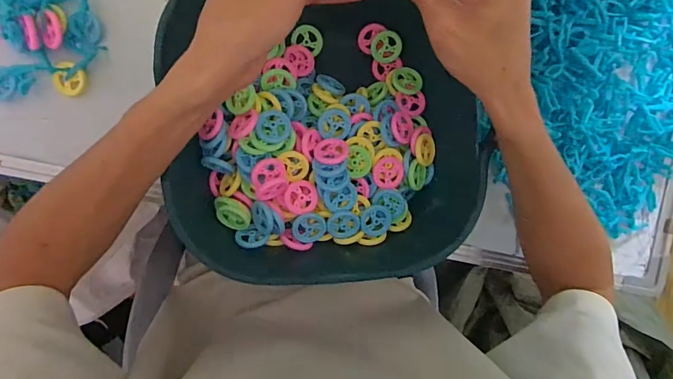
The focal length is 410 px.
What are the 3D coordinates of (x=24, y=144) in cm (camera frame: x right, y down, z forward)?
(-28.6, -4.1, 37.7)

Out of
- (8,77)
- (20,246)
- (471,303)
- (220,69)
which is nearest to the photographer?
(220,69)

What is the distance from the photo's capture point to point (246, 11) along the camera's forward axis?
22.4 cm

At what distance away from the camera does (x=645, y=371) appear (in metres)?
0.708

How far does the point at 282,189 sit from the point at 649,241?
41.5 cm

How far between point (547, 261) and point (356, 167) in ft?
0.644

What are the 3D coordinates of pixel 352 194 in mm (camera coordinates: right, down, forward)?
(14, 4, 362)

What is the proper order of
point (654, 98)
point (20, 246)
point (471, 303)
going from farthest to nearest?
point (471, 303) → point (654, 98) → point (20, 246)

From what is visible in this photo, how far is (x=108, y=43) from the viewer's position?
1.242ft

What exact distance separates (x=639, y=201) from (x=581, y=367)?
9.14 inches

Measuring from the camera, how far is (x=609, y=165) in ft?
1.390

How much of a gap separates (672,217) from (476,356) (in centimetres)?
30.0

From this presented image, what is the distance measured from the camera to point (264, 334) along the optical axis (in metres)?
0.417

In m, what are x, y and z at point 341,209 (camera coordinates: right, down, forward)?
(0.004, 0.018, 0.363)

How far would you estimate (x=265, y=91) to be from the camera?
35.2cm

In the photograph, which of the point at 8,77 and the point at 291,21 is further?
the point at 8,77

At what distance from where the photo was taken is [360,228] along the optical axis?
0.371m

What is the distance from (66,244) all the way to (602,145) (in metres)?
0.493

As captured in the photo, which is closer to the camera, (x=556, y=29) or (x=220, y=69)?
(x=220, y=69)

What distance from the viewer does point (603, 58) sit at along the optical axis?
0.395 metres

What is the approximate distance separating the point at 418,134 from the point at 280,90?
129 mm

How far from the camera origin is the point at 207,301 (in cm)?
47.6

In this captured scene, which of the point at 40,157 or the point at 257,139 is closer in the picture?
the point at 257,139
